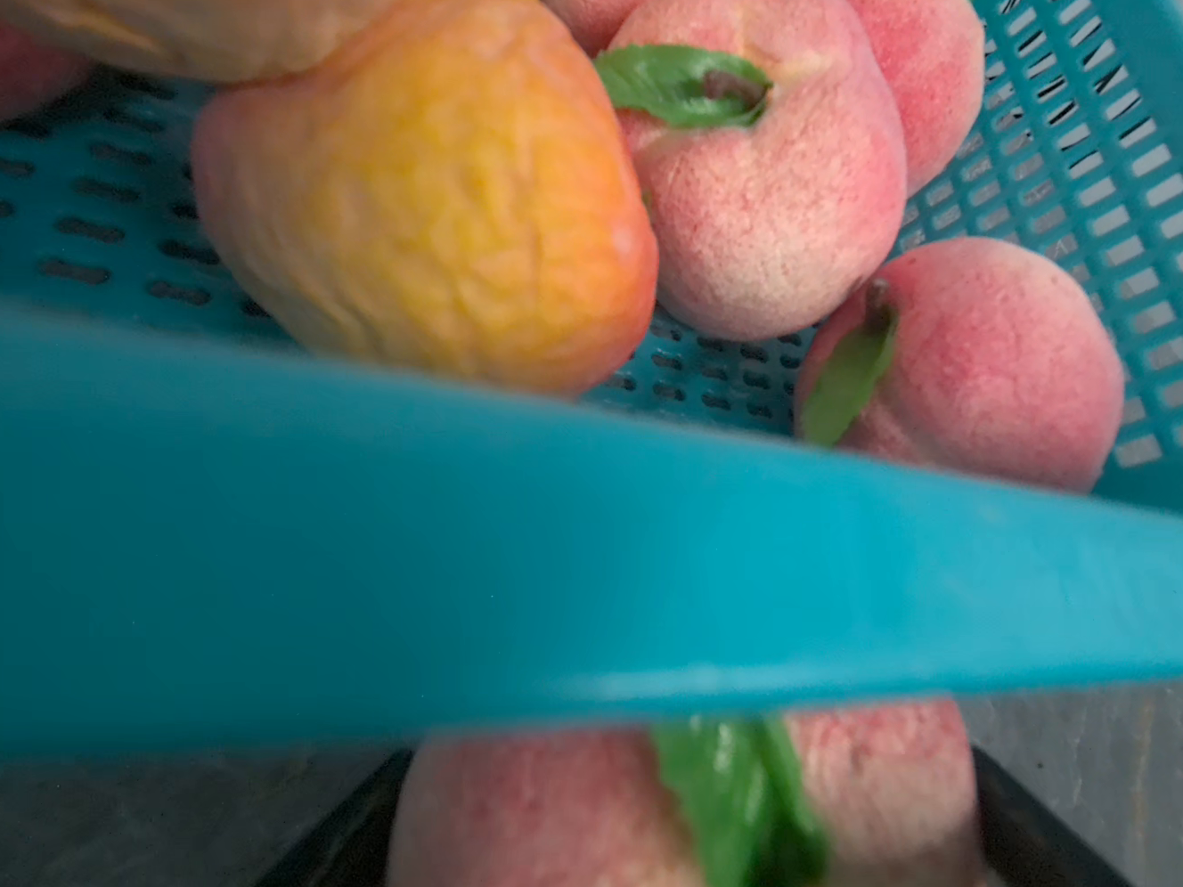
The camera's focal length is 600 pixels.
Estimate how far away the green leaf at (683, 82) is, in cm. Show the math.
Physical size ≈ 1.7 cm
Edge pixels: (683, 45), (683, 127)
Size in the image = 127 - 45 = 82 px
Depth = focal length * physical size / size in the image = 600 * 1.7 / 82 = 12.4 cm
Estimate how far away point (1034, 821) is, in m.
0.074
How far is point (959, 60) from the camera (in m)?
0.175
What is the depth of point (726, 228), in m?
0.124
